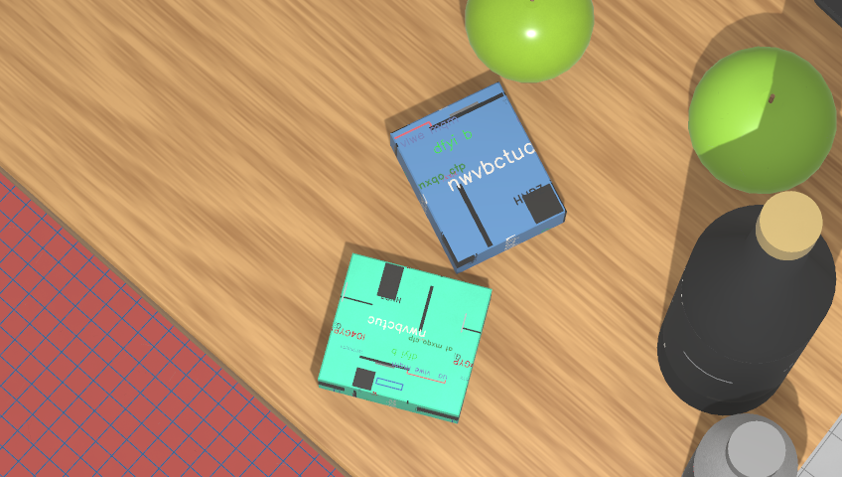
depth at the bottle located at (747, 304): 5.0 feet.
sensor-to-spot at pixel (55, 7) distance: 5.8 feet.
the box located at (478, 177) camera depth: 5.7 feet.
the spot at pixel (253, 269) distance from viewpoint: 5.7 feet.
